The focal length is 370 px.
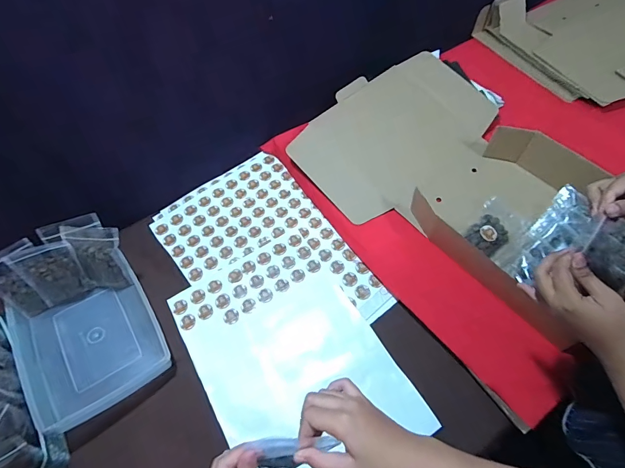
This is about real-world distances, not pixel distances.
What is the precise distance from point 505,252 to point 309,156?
1.521 feet

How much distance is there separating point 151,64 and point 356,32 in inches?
25.32

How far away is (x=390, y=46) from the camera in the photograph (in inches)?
43.93

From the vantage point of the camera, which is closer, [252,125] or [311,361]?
[311,361]

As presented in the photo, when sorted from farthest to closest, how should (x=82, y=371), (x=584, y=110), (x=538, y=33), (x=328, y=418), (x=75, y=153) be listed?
1. (x=538, y=33)
2. (x=584, y=110)
3. (x=75, y=153)
4. (x=82, y=371)
5. (x=328, y=418)

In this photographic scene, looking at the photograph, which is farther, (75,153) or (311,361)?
(75,153)

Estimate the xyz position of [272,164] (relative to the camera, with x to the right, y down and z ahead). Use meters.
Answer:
(-0.102, -0.179, 0.936)

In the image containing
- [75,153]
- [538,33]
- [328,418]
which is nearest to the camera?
[328,418]

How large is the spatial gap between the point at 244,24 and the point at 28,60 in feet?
1.370

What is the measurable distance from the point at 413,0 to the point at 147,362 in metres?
1.131

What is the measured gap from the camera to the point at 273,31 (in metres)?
0.834

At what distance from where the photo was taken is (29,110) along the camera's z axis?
70.2 centimetres

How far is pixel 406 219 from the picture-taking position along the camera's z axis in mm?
785

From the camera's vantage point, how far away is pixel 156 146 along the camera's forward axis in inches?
34.11

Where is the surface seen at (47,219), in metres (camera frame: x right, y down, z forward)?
(-0.543, -0.030, 0.769)

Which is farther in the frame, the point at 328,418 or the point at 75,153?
the point at 75,153

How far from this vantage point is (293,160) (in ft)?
2.805

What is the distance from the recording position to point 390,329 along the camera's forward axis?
709mm

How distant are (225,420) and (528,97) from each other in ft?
3.736

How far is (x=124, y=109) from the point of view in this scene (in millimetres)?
811

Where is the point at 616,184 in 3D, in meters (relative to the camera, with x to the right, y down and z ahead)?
(0.400, -0.065, 0.465)

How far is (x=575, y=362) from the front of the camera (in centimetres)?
59.8

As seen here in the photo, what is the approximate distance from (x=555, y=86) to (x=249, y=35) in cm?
81.2
